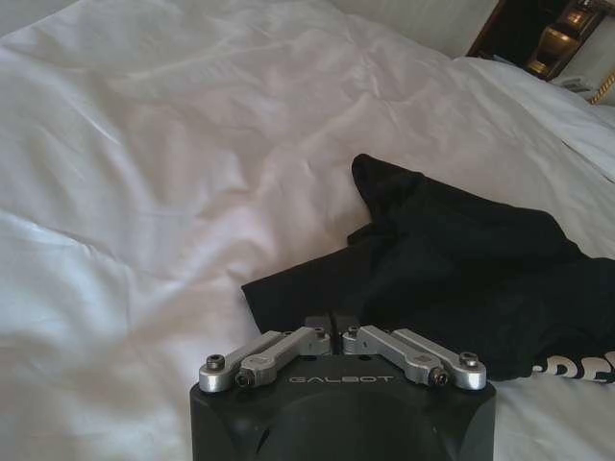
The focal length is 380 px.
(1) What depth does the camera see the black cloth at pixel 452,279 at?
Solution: 12 inches
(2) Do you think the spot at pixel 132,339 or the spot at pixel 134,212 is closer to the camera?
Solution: The spot at pixel 132,339
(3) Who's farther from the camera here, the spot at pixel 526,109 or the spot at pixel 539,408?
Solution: The spot at pixel 526,109
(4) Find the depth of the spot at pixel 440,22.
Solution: 128 inches
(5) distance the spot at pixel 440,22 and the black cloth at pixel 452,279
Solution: 144 inches
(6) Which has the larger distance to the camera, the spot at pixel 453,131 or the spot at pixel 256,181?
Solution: The spot at pixel 453,131
